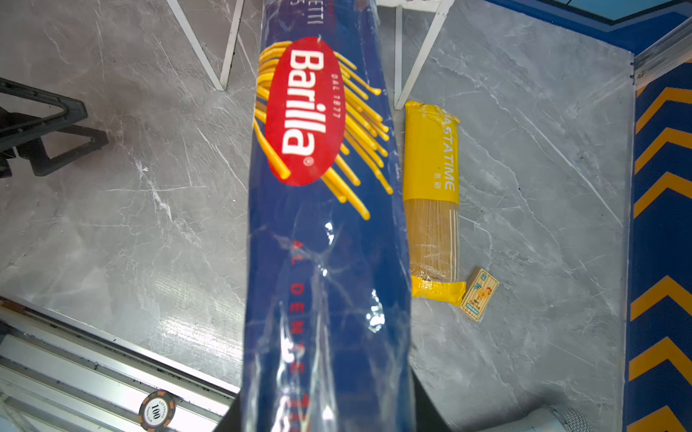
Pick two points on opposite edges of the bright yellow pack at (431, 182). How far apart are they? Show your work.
Actual size ≈ 26.5 cm
Opposite edges: (428, 104), (437, 300)
Size in pixels = sqrt((437 - 428)^2 + (300 - 104)^2) = 196 px
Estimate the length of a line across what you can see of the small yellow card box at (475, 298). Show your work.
Actual size ≈ 6.1 cm
Opposite edges: (467, 314), (488, 273)
Size in pixels = sqrt((488 - 467)^2 + (314 - 273)^2) = 46 px
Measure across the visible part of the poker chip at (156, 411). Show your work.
Actual size ≈ 4.0 cm
Opposite edges: (140, 405), (172, 417)
Size in pixels = sqrt((172 - 140)^2 + (417 - 405)^2) = 34 px
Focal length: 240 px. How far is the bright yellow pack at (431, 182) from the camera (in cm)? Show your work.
Depth = focal length * actual size / size in pixels = 240 * 26.5 / 196 = 32.4 cm
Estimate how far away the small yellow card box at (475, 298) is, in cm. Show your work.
Depth = focal length * actual size / size in pixels = 240 * 6.1 / 46 = 31.8 cm
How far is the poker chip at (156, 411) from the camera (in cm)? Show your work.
Depth = focal length * actual size / size in pixels = 240 * 4.0 / 34 = 28.2 cm
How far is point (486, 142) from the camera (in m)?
0.394
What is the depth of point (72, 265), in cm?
32.1
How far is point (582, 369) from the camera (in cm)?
32.6
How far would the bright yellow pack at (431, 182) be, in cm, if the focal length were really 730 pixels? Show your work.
Depth = focal length * actual size / size in pixels = 730 * 26.5 / 196 = 98.7 cm
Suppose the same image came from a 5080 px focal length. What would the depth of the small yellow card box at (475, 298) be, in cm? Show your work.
Depth = focal length * actual size / size in pixels = 5080 * 6.1 / 46 = 673.7 cm
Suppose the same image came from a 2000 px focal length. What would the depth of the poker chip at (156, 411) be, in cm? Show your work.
Depth = focal length * actual size / size in pixels = 2000 * 4.0 / 34 = 235.3 cm
